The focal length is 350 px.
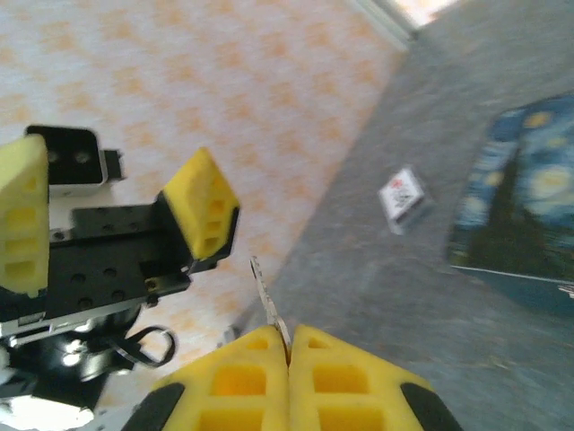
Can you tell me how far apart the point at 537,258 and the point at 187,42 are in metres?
0.643

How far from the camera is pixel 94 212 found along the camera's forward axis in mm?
214

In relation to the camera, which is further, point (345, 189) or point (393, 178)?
point (345, 189)

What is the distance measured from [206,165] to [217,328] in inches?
24.54

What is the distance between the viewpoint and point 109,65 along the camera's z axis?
60.5cm

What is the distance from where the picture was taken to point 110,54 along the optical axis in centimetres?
60.2

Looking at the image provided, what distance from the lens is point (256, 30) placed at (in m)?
0.667

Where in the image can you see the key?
[266, 301]

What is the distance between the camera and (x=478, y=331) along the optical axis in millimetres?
276

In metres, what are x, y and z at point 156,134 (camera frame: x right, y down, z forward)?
(-0.248, -0.144, 0.645)

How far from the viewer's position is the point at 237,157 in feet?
2.282

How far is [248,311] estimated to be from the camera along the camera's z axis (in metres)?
0.742

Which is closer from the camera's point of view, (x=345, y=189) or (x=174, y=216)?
(x=174, y=216)

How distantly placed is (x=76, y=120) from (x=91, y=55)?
115 mm

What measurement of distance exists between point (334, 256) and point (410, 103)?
0.899 feet

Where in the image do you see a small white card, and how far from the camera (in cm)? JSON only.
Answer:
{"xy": [404, 192], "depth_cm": 43.5}

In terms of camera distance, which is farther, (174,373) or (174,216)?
(174,216)

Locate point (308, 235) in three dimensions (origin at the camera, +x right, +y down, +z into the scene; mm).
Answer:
(32, 42, 638)

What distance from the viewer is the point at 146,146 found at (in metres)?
0.643
